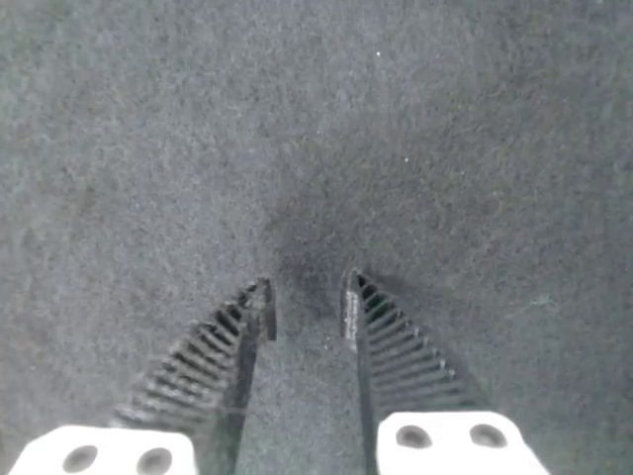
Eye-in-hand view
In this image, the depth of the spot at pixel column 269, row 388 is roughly 13.6 cm.
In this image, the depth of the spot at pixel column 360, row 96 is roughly 11.8 cm.
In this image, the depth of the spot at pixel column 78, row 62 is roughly 12.1 cm.
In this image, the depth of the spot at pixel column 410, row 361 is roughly 9.2 cm.
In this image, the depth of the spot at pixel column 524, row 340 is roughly 12.9 cm.
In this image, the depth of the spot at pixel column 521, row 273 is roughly 12.5 cm.
